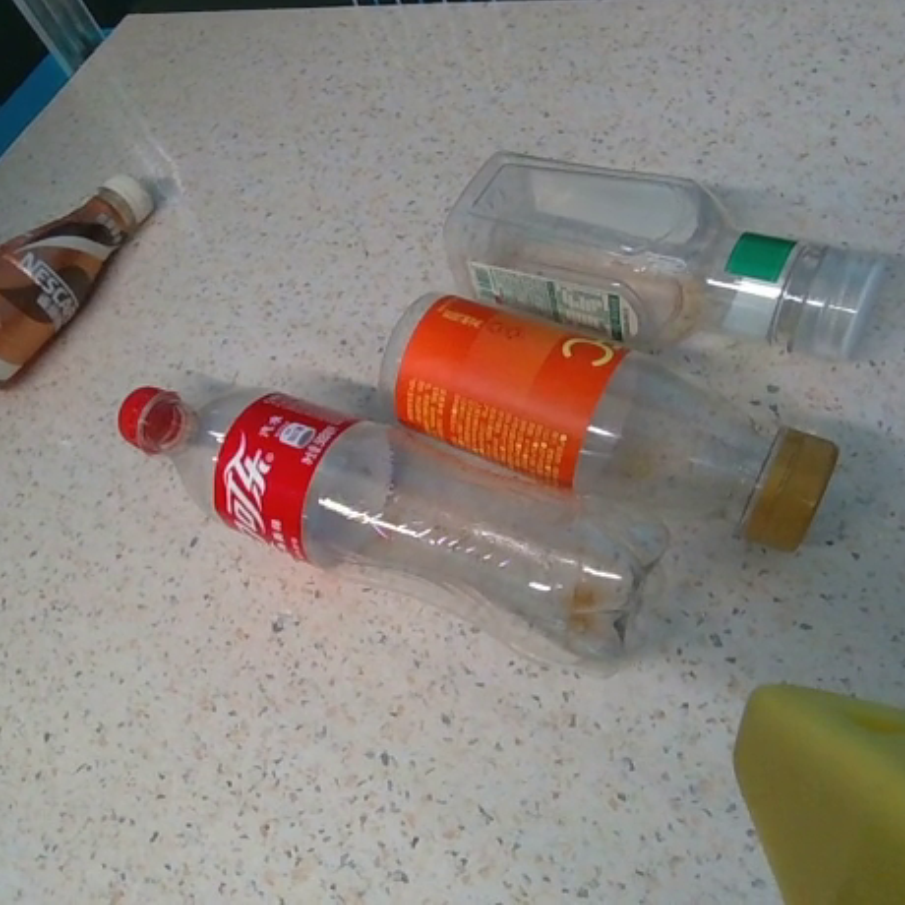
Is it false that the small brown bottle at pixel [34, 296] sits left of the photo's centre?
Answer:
no
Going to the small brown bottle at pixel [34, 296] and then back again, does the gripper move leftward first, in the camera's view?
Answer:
yes
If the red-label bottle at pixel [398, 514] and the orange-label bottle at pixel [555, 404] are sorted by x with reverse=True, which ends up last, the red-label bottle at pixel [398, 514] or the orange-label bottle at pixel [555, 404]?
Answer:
the red-label bottle
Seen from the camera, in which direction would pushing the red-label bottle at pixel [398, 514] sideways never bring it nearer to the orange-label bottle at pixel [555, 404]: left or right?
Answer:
left
